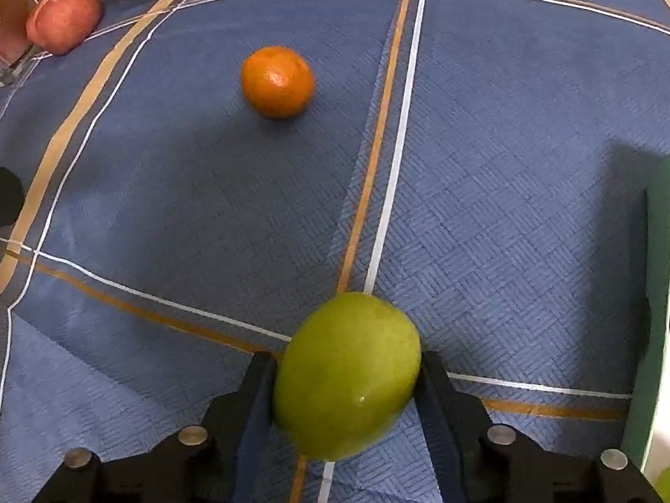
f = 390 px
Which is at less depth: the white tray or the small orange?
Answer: The white tray.
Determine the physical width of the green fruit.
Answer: Approx. 0.048 m.
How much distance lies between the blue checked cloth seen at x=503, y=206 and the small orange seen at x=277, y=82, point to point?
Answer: Approx. 0.108 m.
